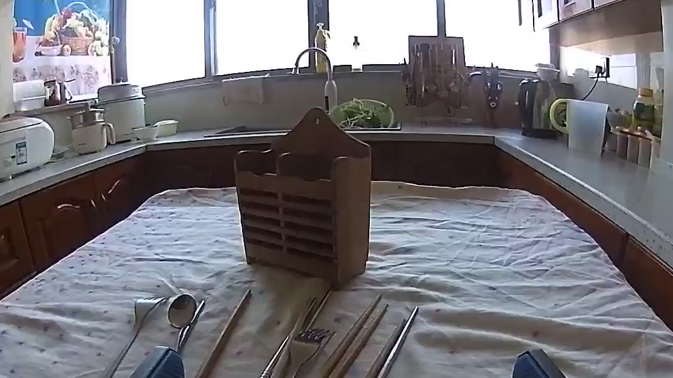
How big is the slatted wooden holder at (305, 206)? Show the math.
Real size ≈ 18.9 cm
Edges: (299, 273), (304, 114)
Size in the image = sqrt((304 - 299)^2 + (273 - 114)^2) = 159 px
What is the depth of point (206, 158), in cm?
152.1
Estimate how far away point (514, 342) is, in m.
0.307
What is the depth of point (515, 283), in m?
0.408
